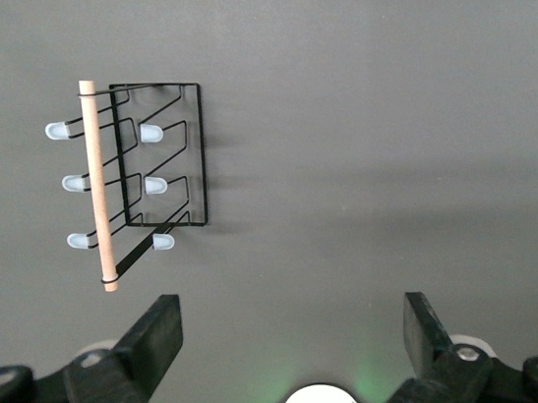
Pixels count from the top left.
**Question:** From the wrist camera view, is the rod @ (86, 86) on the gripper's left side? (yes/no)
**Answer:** yes

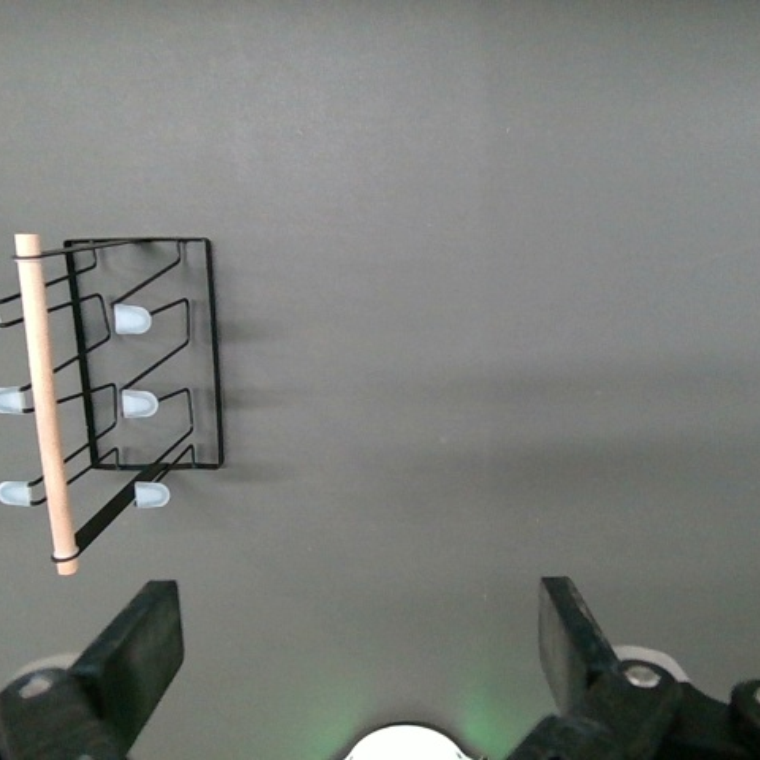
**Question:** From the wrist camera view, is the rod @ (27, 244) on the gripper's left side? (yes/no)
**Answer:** yes

